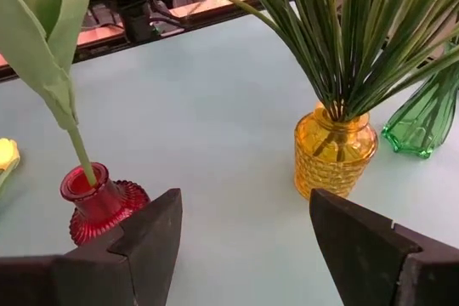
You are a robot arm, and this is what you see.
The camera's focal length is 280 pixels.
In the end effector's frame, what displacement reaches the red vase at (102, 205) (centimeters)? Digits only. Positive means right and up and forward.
(-8.8, -3.5, 5.4)
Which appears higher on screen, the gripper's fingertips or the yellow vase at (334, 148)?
the yellow vase at (334, 148)
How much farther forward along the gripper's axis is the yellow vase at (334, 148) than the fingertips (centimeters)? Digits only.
12.3
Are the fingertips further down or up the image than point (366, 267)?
up
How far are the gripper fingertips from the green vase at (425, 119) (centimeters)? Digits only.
27.3
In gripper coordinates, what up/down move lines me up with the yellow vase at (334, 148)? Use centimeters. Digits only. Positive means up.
-2.2
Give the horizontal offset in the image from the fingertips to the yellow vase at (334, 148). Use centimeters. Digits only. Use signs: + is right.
8.0
